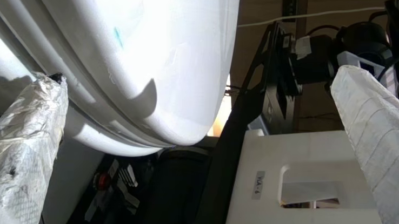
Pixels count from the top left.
(1) In terms of distance from the camera, does pixel column 7, row 26 exceed pixel column 282, row 1? Return a boolean.
Solution: false
(2) Of pixel column 57, row 205 and pixel column 1, row 63, which lies nearer to the camera?
Solution: pixel column 1, row 63
(3) How far do you reckon pixel column 24, row 94 is from pixel column 262, row 18 in cm?
Solution: 118.2 cm
(4) how far apart pixel column 282, row 1 and pixel column 7, row 26
[cm]
Solution: 115.9 cm
(5) Kindly provide the distance between pixel column 57, row 205 and pixel column 1, row 63. [cm]
Solution: 34.7 cm
(6) What's the camera's distance to pixel column 24, row 94 in cm?
Solution: 10.7 cm
